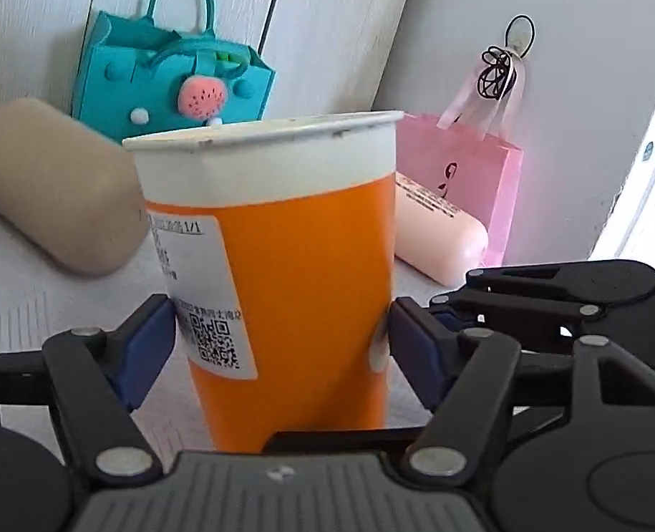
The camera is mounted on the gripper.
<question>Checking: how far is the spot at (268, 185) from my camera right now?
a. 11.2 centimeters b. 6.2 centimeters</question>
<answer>a</answer>
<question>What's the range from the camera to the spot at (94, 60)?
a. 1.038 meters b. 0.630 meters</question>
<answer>b</answer>
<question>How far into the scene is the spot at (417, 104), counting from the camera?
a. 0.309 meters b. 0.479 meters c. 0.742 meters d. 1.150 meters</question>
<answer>d</answer>
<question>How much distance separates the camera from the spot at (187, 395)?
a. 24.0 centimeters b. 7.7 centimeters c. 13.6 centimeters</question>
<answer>a</answer>
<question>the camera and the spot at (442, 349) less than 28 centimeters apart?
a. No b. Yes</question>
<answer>b</answer>
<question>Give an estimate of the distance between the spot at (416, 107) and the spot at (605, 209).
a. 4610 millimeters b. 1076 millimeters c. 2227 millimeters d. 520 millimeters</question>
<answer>d</answer>
